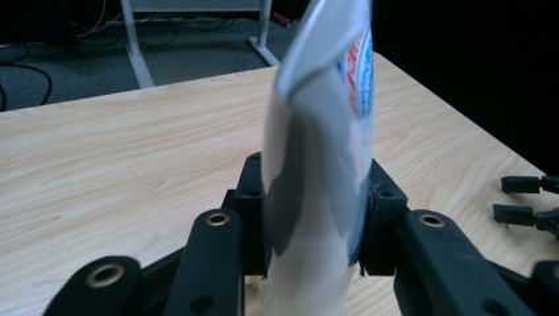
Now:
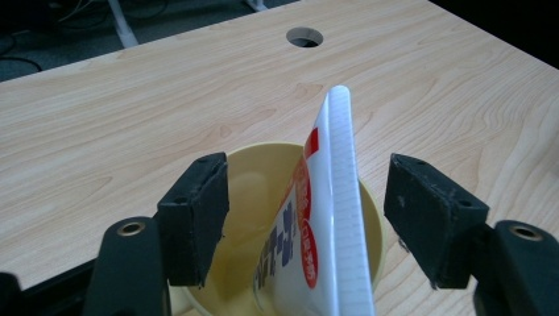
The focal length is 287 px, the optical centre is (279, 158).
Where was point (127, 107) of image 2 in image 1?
[174, 129]
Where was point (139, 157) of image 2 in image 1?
[184, 168]
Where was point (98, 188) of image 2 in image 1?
[154, 188]
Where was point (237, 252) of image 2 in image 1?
hidden
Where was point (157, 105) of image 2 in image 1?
[197, 131]
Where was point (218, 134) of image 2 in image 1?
[242, 158]
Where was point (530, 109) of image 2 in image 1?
[471, 164]
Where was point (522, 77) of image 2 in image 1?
[468, 139]
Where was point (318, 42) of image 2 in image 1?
hidden
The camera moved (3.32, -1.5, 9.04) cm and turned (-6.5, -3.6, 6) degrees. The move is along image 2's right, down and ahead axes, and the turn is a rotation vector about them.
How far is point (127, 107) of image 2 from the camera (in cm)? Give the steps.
In image 1: (174, 129)
Lens distortion: small
With the camera's turn undone = (174, 129) rotated by (6.5, 3.6, -6) degrees = (188, 107)
Parallax in x = 188 - 127 = 61 px
Pixels from centre = 188 - 279 = -91 px
Depth = (focal length * move right - pixels from centre * move ahead) / parallax = (287 * 3.32 - (-91) * 9.04) / 61 = (952.84 - (-822.64)) / 61 = 1775.48 / 61 = 29.1 cm
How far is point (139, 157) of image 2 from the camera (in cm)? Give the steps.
In image 1: (184, 168)
Lens distortion: small
With the camera's turn undone = (184, 168) rotated by (6.5, 3.6, -6) degrees = (203, 144)
Parallax in x = 203 - 139 = 64 px
Pixels from centre = 203 - 279 = -76 px
Depth = (focal length * move right - pixels from centre * move ahead) / parallax = (287 * 3.32 - (-76) * 9.04) / 64 = (952.84 - (-687.04)) / 64 = 1639.88 / 64 = 25.6 cm
